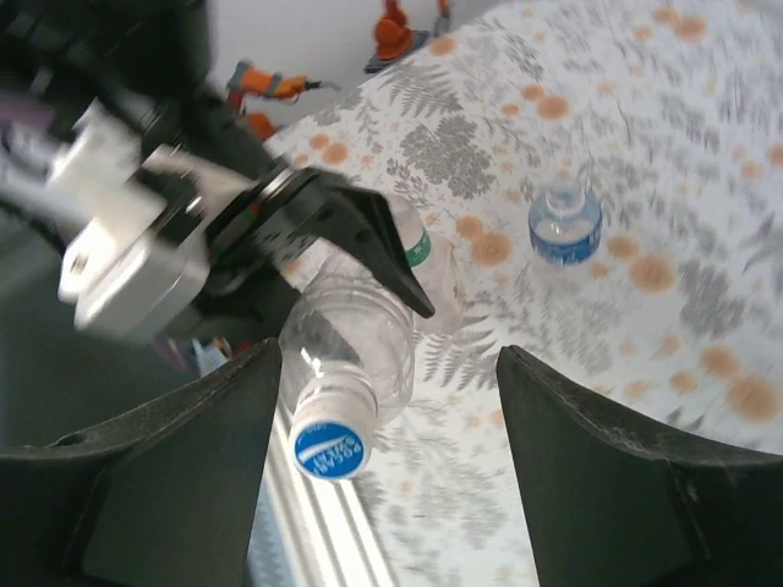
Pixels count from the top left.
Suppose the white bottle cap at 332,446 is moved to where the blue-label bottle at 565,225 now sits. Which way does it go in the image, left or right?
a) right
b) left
a)
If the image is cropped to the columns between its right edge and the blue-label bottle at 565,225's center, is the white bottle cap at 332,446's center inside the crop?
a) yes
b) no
b)
